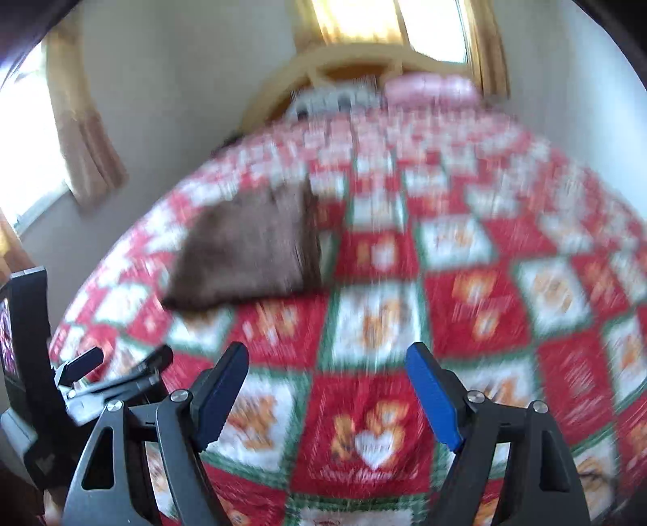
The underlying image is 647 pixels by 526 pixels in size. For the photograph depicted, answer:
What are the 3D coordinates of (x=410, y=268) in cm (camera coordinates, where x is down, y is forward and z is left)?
(-1.0, 24.4, -8.6)

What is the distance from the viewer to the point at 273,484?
0.407 ft

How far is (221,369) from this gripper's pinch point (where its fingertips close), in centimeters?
5.9

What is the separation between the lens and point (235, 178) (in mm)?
618

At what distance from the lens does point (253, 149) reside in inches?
35.41

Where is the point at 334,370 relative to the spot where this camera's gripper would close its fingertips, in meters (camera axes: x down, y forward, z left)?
(0.034, 0.054, -0.005)

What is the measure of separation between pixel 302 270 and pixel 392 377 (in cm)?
13.6

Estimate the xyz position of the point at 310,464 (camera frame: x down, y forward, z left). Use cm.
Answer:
(12.4, 13.3, 1.0)

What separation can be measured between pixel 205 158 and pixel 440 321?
2.33 meters

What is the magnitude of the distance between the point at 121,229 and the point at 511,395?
1.77 meters

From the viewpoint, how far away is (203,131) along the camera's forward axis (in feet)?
5.61

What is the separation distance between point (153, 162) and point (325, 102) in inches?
49.40

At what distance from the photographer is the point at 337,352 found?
0.20m

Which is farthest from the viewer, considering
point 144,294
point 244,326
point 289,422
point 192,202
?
point 192,202

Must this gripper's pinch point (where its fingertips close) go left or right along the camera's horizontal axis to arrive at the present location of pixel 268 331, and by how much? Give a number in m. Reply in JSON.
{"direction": "left", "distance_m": 0.054}

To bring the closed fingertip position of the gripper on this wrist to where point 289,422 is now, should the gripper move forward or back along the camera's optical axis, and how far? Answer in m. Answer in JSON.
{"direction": "forward", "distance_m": 0.029}

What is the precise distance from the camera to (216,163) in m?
0.90

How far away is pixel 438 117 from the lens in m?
0.86

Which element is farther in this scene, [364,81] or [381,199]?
[364,81]

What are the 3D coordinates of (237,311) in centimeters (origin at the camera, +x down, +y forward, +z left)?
(3.4, 24.9, 9.3)

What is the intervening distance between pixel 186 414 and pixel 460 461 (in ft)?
0.27

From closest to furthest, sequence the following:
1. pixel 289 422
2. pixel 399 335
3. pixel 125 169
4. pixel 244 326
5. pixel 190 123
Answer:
pixel 289 422 < pixel 399 335 < pixel 244 326 < pixel 125 169 < pixel 190 123

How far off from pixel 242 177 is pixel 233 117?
1548 mm

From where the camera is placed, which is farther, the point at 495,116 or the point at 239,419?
the point at 495,116

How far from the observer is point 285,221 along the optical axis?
0.986ft

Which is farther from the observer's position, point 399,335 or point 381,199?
point 381,199

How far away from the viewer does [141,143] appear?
3.873 feet
